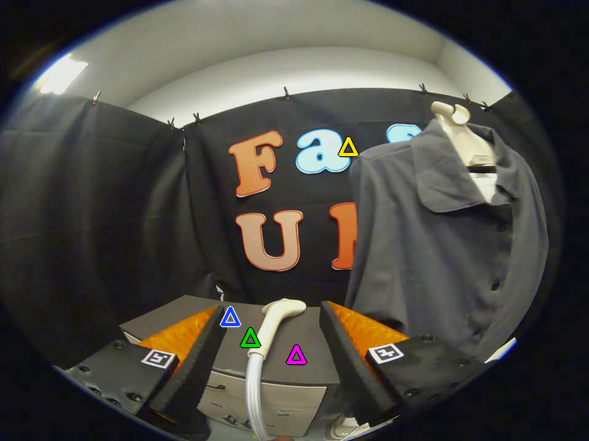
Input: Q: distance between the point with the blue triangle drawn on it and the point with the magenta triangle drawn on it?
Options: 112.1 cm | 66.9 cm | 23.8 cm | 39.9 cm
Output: 23.8 cm
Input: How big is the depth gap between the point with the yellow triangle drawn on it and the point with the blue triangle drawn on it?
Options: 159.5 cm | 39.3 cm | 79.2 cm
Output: 39.3 cm
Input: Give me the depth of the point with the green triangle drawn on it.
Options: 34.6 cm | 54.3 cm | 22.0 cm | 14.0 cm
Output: 34.6 cm
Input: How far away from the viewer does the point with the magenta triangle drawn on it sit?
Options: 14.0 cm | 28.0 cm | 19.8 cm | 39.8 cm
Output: 28.0 cm
